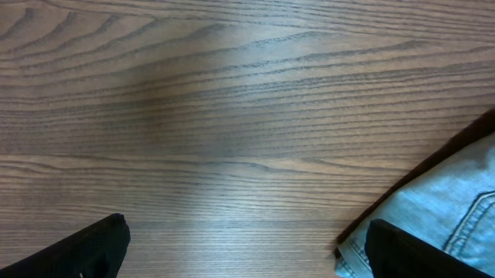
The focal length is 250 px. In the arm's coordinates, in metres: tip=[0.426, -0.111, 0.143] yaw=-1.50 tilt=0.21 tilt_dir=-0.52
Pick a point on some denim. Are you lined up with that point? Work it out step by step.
Denim: at (441, 208)
Where the gripper would land: (228, 131)
Offset right in the picture ≈ 0.221 m
Offset up in the picture ≈ -0.080 m
Picture right, in the arm's axes = (cos(yaw), sin(yaw)) = (cos(-1.50), sin(-1.50)) = (0.071, -0.997)
Picture up, in the arm's axes = (-sin(yaw), cos(yaw)) = (0.997, 0.071)
Move = offset right × picture right + offset up × picture up = 0.221 × (0.071, -0.997) + (-0.080) × (0.997, 0.071) = (-0.064, -0.226) m
New position = tip + move = (0.426, -0.111) + (-0.064, -0.226) = (0.362, -0.337) m
Length of the move = √((-0.064)² + (-0.226)²) = 0.235 m
Lined up (within 0.02 m)? 0.235 ≥ 0.02, so no
